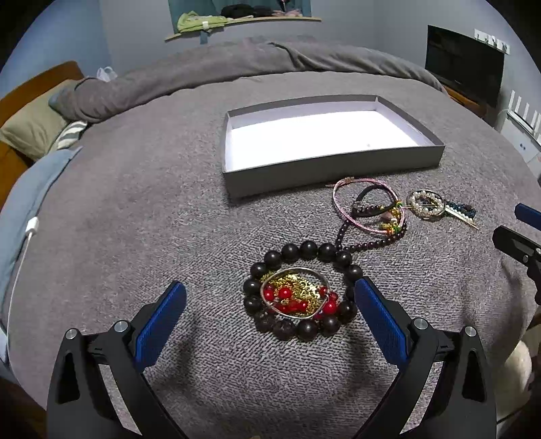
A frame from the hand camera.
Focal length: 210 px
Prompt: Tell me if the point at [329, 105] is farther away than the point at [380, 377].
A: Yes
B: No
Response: A: Yes

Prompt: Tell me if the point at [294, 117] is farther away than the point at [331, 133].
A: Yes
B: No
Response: A: Yes

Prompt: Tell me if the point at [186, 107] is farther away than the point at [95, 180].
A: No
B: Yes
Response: B: Yes

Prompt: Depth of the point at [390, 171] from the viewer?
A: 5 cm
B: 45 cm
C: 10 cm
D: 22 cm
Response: D: 22 cm

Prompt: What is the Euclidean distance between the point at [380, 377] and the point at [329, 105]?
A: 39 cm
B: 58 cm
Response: A: 39 cm

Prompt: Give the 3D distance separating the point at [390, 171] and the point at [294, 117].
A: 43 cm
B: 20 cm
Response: B: 20 cm

